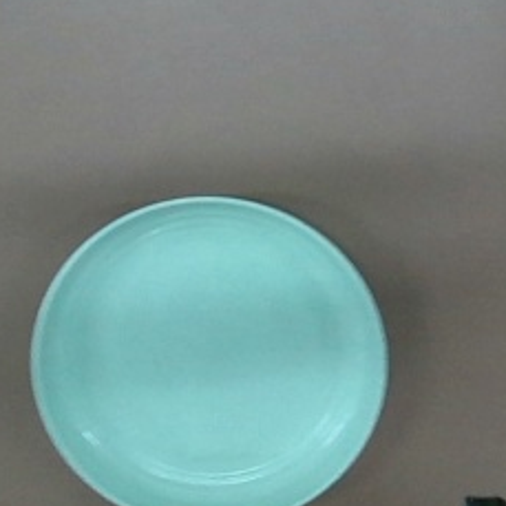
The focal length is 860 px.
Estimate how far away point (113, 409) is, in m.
0.500
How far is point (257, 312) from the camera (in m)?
0.494
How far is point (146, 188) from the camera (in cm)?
48.5
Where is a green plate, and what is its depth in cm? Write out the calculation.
Position in the image: (211, 339)
Edges: (32, 363), (385, 363)
Span in the image = 385 - 32 = 353 px
Actual span ≈ 19.8 cm
Distance = focal length · actual span / span in the image = 860 · 19.8 / 353 = 48.2 cm
